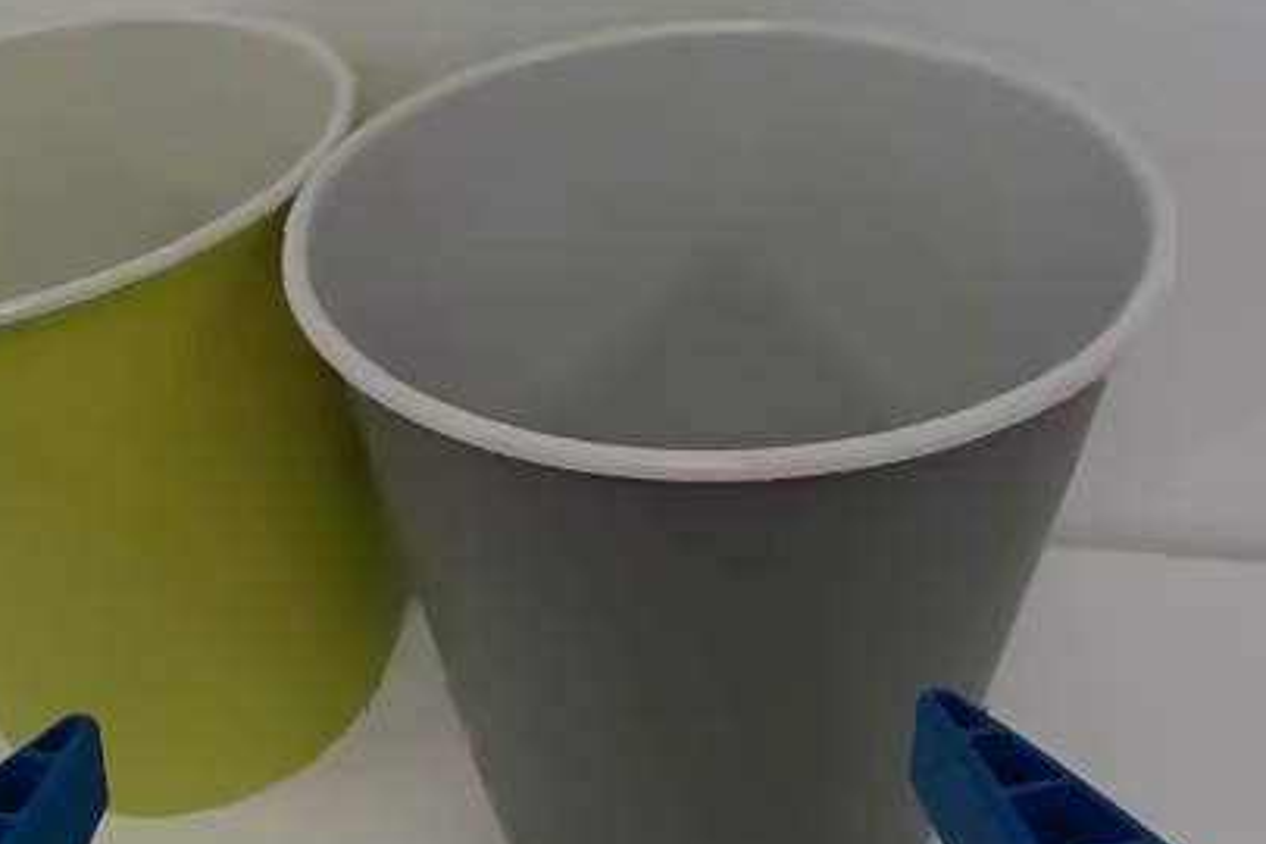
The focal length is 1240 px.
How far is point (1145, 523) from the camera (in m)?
0.497
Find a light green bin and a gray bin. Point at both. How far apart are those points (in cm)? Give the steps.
Light green bin: at (60, 476), depth ≈ 32.4 cm
Gray bin: at (720, 536), depth ≈ 23.2 cm
Gap across the image ≈ 15.8 cm
Depth gap = 32.4 - 23.2 = 9.2 cm
Total distance = sqrt(gap across the image^2 + depth gap^2) = sqrt(15.8^2 + 9.2^2) = 18.3 cm
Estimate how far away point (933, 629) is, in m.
0.272
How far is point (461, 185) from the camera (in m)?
0.370
